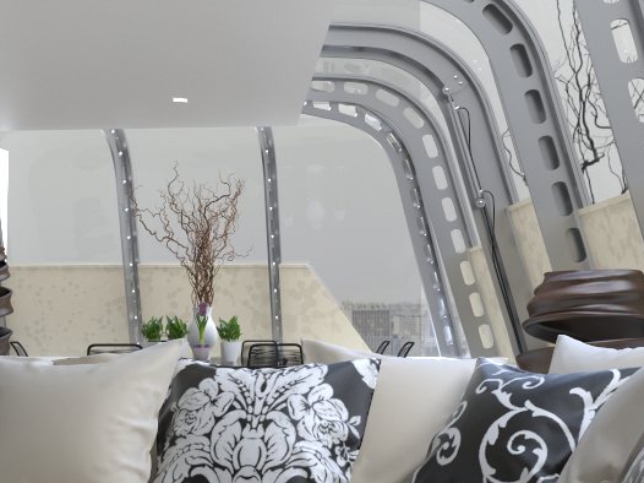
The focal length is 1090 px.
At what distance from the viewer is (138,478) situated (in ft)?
8.63

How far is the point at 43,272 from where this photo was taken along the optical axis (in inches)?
475

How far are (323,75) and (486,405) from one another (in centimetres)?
729

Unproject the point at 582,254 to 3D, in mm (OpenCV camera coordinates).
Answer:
(1625, 79, 6680)

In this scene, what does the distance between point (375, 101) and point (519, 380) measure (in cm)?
726

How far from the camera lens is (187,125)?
1024 centimetres

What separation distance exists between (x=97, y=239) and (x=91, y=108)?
273 centimetres

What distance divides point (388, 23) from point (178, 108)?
230 centimetres

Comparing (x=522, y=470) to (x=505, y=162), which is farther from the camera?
(x=505, y=162)

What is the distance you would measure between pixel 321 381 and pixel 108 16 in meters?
4.55

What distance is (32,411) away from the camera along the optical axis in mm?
2674

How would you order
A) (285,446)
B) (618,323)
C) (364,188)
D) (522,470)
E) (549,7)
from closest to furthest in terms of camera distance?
(522,470) → (285,446) → (618,323) → (549,7) → (364,188)

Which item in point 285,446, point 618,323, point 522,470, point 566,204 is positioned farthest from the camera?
point 566,204

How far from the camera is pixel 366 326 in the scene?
1170 centimetres

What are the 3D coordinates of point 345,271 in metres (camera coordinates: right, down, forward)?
(0.26, 0.32, 11.62)

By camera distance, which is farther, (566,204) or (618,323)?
(566,204)

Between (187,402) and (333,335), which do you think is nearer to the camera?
(187,402)

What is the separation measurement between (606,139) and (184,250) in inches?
262

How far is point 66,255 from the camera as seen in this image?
12.1 meters

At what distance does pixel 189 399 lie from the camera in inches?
110

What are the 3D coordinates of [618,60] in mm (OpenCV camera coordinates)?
(1416, -863, 5113)

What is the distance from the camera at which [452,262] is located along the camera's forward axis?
380 inches

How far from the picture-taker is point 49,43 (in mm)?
7436
